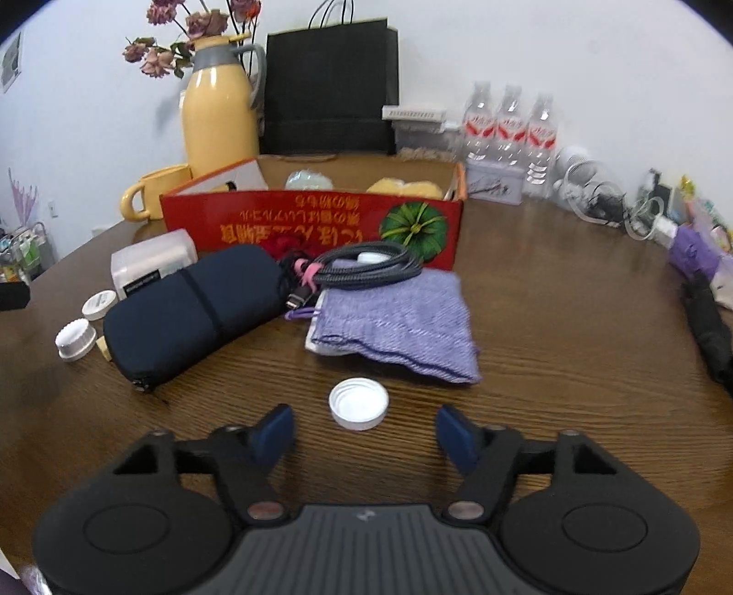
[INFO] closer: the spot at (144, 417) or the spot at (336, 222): the spot at (144, 417)
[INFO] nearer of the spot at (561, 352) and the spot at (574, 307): the spot at (561, 352)
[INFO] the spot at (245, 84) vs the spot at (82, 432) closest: the spot at (82, 432)
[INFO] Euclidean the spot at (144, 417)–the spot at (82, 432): 0.051 metres
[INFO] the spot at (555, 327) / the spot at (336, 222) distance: 0.210 metres
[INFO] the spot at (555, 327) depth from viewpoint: 0.245 metres
